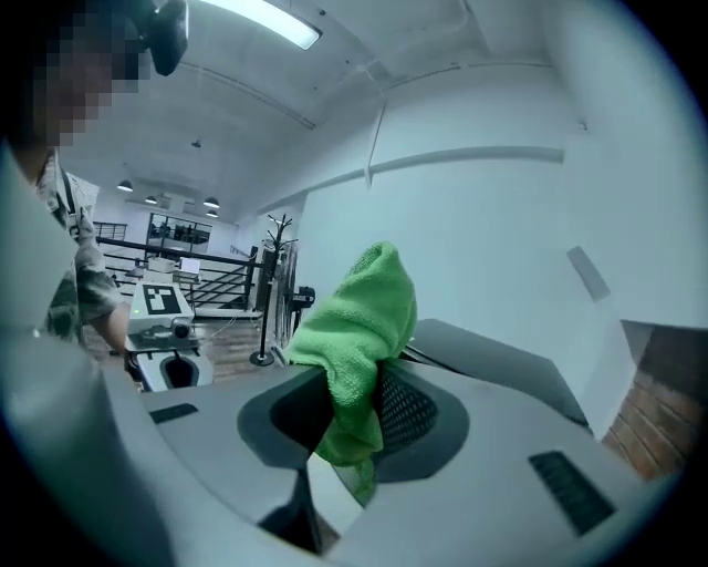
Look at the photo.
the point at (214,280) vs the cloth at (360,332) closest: the cloth at (360,332)
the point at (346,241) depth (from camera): 4.3 feet
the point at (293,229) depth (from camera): 7.2 feet
